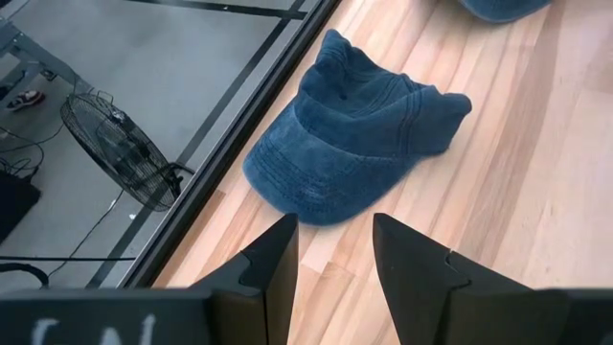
fingertip-to-blue hat at (365,121) displacement	Right: 3.8 cm; up: 0.8 cm; forward: 17.3 cm.
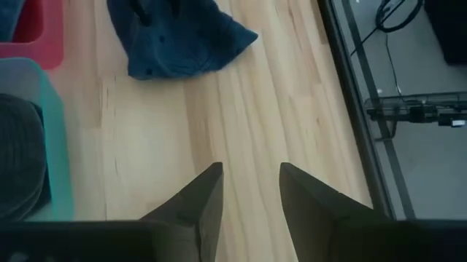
fingertip-to-dark blue hat at (182,39) displacement	Left: 8.2 cm; up: 6.1 cm; forward: 26.2 cm.
